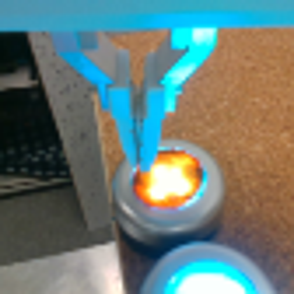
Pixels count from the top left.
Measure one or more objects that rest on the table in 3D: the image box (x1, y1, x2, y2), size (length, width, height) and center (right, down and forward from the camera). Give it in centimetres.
- round gray light: [112, 140, 224, 248], [6.6, 5.9, 3.9], [1.4, 3.5, 22.6] cm

